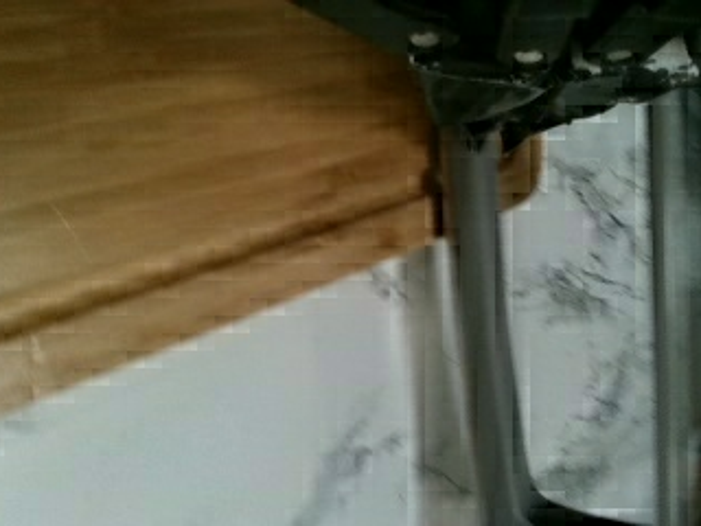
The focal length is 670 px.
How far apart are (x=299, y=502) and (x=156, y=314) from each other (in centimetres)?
8.4

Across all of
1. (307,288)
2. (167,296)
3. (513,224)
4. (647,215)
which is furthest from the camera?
(647,215)

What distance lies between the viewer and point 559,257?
28.1cm

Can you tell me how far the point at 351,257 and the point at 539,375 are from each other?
0.407 ft

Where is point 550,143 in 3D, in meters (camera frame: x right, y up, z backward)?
(0.082, 0.049, -0.274)

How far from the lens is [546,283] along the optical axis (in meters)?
0.276

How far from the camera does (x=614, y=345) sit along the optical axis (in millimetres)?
308

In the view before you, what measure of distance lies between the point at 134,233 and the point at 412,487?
0.136 metres

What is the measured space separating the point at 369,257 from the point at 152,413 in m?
0.072

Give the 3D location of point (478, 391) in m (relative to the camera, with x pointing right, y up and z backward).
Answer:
(0.038, -0.038, -0.202)

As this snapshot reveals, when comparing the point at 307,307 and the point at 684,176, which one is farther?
the point at 684,176

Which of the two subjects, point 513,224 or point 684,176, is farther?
point 684,176

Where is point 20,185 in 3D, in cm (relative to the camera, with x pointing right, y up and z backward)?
(-6.7, 1.6, -14.1)

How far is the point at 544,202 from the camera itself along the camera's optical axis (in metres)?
0.273

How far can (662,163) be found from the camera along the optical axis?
319 mm

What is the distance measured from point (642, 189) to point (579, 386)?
0.100 m

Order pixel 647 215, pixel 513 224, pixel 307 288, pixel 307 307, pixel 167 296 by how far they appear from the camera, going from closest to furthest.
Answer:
1. pixel 167 296
2. pixel 307 288
3. pixel 307 307
4. pixel 513 224
5. pixel 647 215

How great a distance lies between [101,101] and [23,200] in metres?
0.027

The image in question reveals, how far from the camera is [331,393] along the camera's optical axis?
8.38 inches

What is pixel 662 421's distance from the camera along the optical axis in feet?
1.074

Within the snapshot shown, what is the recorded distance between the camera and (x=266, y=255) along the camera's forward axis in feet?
0.574

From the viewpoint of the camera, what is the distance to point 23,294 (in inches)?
5.58

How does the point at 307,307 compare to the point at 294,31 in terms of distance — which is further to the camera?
the point at 307,307
